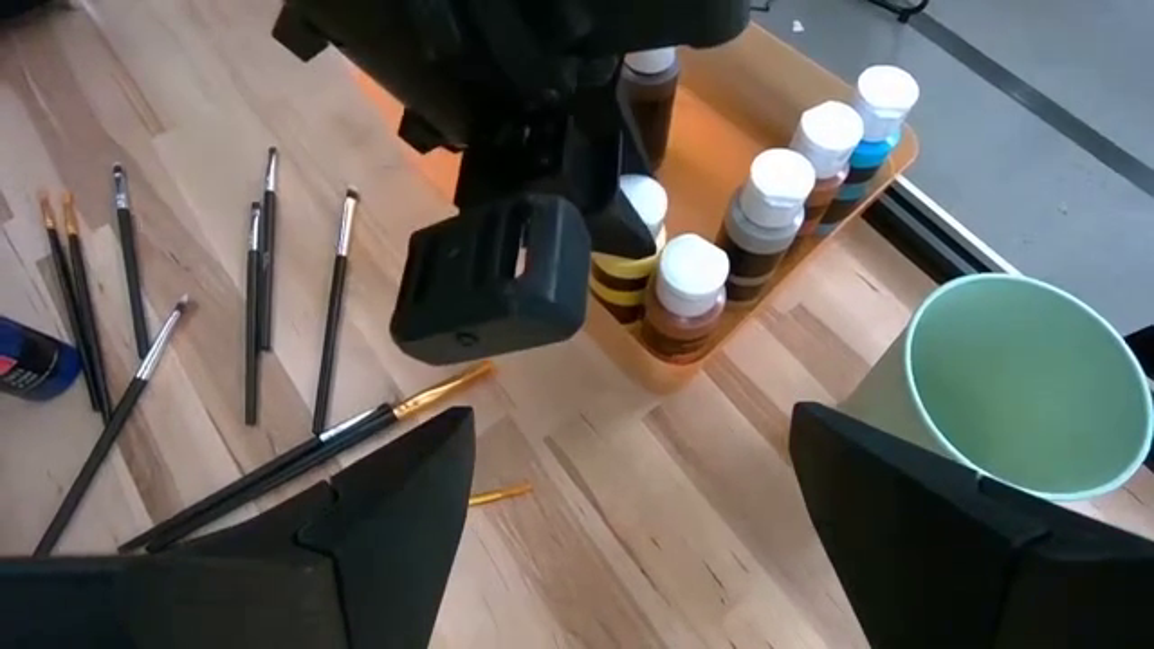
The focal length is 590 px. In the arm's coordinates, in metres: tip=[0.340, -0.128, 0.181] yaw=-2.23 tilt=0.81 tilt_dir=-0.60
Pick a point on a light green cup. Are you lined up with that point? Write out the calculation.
Light green cup: at (1019, 390)
Going straight down, the gripper lands at: (637, 537)
Offset right in the picture ~ 0.158 m
Offset up in the picture ~ 0.050 m
Picture right, in the arm's axes = (cos(yaw), sin(yaw)) = (cos(-2.23), sin(-2.23)) = (-0.612, -0.790)
Picture up, in the arm's axes = (-sin(yaw), cos(yaw)) = (0.790, -0.612)
Move = offset right * picture right + offset up * picture up = 0.158 * (-0.612, -0.790) + 0.050 * (0.790, -0.612) = (-0.057, -0.155) m
Goal = tip + move = (0.340, -0.128) + (-0.057, -0.155) = (0.283, -0.283) m
Distance to move = sqrt((-0.057)**2 + (-0.155)**2) = 0.165 m
Lined up (within 0.02 m)? 0.165 >= 0.02, so no
